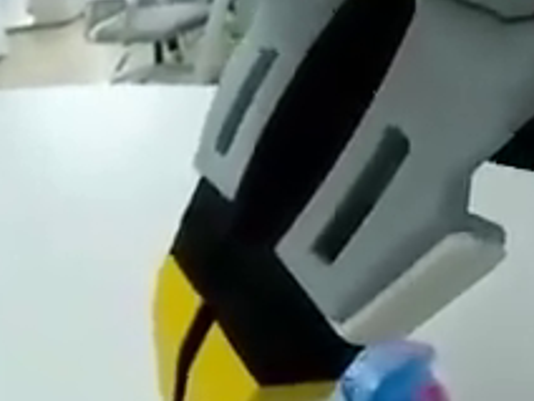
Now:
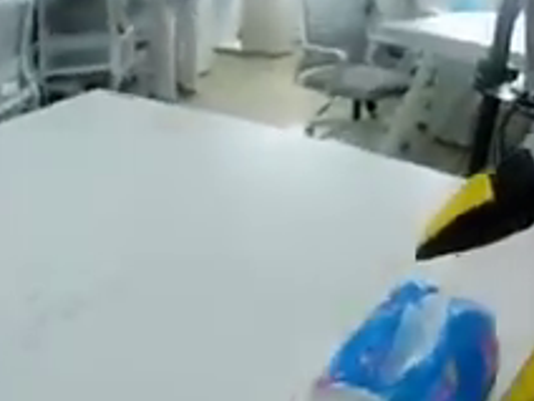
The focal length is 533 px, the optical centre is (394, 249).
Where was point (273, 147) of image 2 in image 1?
[19, 112]
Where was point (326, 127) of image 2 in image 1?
[128, 80]
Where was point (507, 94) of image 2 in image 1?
out of view
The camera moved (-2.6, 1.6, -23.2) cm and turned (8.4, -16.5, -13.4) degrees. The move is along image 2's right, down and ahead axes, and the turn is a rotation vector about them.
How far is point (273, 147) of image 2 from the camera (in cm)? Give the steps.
Same point in image 1: (19, 112)
Lens distortion: too large to triangulate
Estimated depth ≈ 76.2 cm
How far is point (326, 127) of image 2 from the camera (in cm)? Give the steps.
Same point in image 1: (128, 80)
Lens distortion: too large to triangulate
Estimated depth ≈ 285.7 cm
